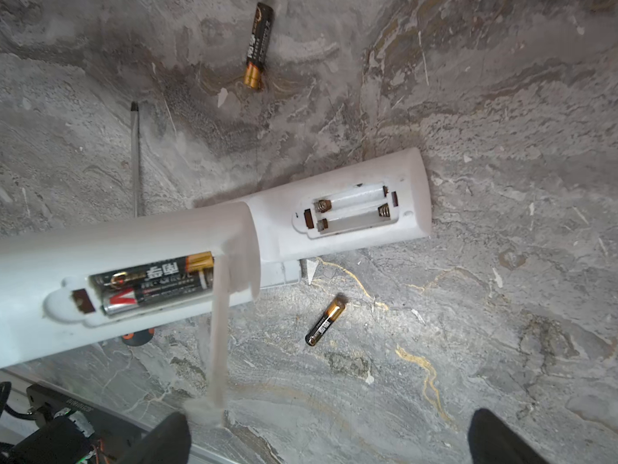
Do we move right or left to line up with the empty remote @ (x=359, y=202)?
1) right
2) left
1
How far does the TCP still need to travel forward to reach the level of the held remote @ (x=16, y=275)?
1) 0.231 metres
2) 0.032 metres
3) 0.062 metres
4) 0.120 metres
2
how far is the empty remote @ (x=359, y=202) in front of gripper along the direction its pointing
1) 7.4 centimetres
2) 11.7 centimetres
2
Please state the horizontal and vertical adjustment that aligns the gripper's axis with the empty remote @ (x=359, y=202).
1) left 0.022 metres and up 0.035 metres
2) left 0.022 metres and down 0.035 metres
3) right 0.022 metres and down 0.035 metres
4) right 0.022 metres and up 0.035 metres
4
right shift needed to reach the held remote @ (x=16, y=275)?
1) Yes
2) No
2
